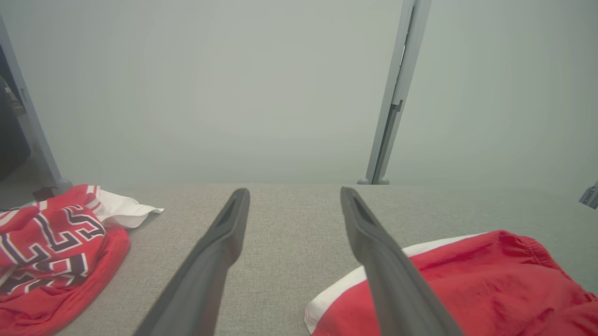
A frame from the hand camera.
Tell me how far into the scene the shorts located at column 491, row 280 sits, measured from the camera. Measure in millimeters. Maybe 199 mm.
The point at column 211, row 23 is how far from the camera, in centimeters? 54.1 cm, roughly.
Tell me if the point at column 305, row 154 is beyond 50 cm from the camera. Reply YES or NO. YES
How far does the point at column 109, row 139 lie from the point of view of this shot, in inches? The point at column 109, row 139 sits about 24.9 in away.
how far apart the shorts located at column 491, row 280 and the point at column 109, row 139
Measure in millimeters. Somewhere around 855 mm.
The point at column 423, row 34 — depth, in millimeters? Its depth is about 610 mm.
